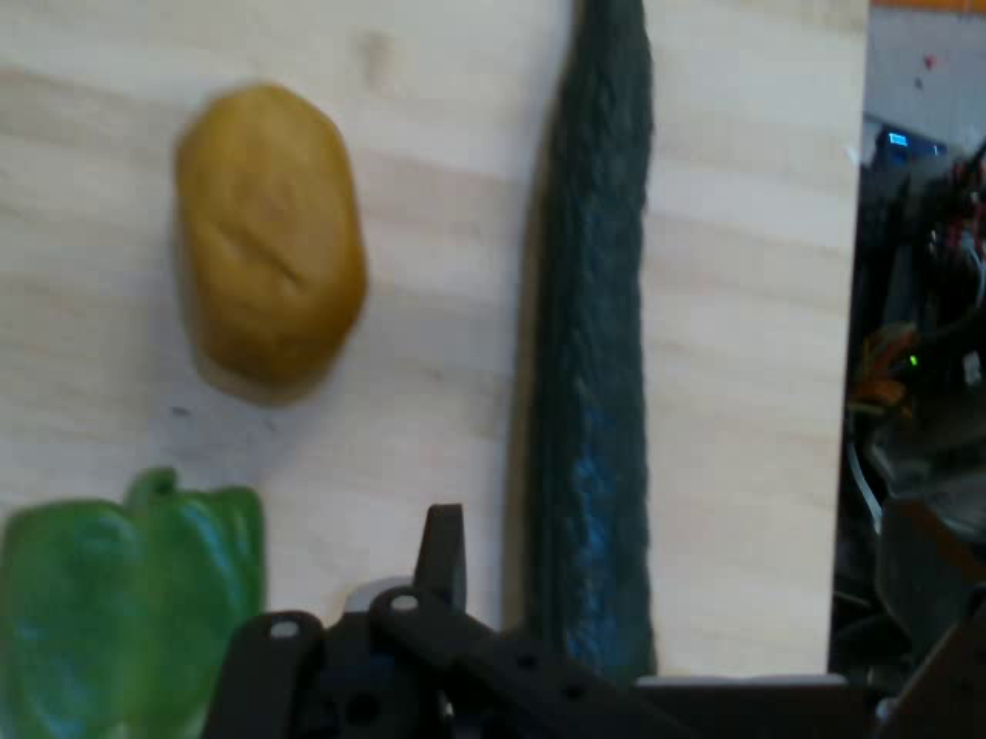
[request] The potato near (268, 216): how wide?
[reply] ~5 centimetres
[request] depth from camera for the cucumber near (587, 453)
[reply] ~28 centimetres
[request] Depth estimate for the potato near (268, 216), please.
[reply] ~26 centimetres
[request] I need the length of the potato near (268, 216).
[reply] ~9 centimetres
